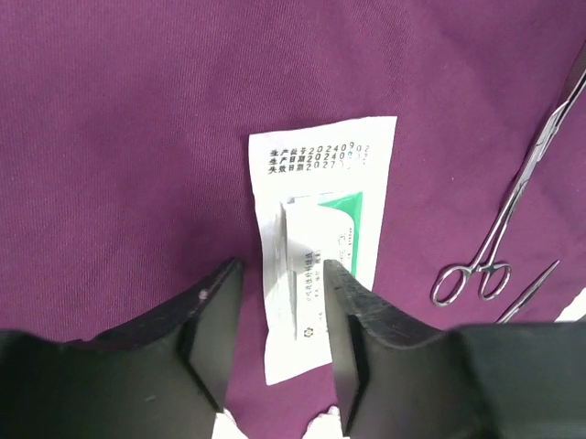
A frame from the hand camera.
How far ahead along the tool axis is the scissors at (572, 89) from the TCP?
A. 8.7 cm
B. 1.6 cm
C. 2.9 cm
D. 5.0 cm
A
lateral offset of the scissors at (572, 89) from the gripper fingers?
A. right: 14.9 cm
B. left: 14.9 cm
A
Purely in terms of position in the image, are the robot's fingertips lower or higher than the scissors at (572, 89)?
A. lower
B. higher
A
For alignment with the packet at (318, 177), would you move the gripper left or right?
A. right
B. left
A
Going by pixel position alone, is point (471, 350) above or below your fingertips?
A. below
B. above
A
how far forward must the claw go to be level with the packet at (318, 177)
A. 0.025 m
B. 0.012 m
A
